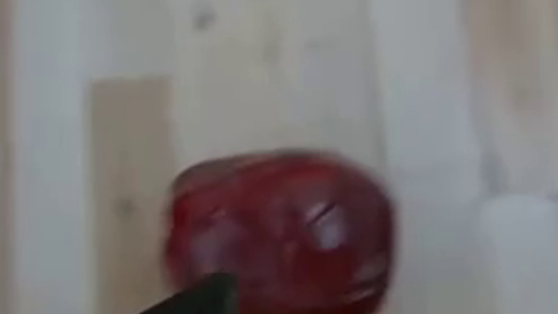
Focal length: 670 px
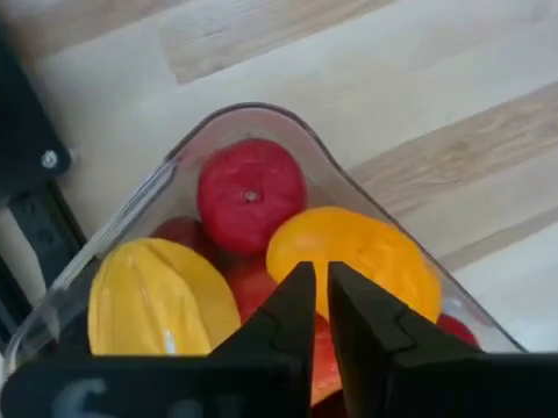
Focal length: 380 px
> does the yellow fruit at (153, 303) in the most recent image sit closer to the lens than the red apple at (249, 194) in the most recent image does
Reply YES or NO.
YES
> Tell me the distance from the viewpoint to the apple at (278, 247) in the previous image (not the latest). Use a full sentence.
Looking through the camera, the apple at (278, 247) in the previous image (not the latest) is about 23.2 centimeters away.
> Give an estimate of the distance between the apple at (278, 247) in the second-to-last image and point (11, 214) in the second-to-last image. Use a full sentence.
Taking depth into account, the apple at (278, 247) in the second-to-last image and point (11, 214) in the second-to-last image are 14.3 centimeters apart.
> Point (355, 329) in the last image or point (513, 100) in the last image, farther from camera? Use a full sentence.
Between point (355, 329) in the last image and point (513, 100) in the last image, the greater distance from the camera belongs to point (513, 100) in the last image.
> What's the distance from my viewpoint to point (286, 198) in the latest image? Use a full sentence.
Point (286, 198) in the latest image is at a depth of 19.6 centimeters.
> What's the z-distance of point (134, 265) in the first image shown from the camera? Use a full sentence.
Looking through the camera, point (134, 265) in the first image shown is about 30.3 centimeters away.
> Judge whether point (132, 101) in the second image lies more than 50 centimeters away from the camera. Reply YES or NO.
NO
